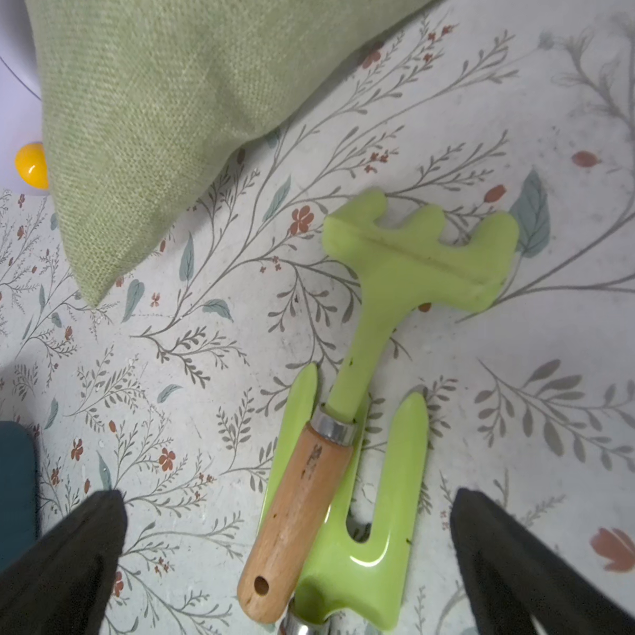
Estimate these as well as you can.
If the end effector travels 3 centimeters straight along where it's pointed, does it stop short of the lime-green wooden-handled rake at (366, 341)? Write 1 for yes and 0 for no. 1
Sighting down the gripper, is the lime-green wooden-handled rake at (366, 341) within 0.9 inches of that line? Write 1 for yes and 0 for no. 0
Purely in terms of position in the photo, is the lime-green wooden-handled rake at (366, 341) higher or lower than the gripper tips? higher
